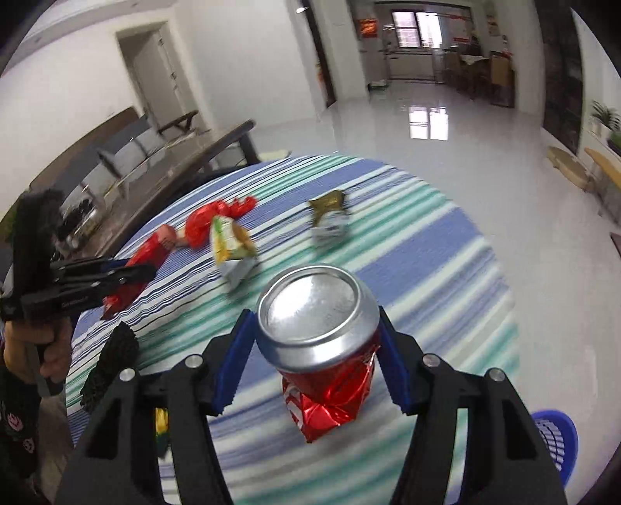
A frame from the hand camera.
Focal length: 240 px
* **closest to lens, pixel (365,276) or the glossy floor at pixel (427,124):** pixel (365,276)
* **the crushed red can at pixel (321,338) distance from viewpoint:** 0.088m
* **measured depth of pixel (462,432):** 0.104m
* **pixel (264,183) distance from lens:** 0.421m
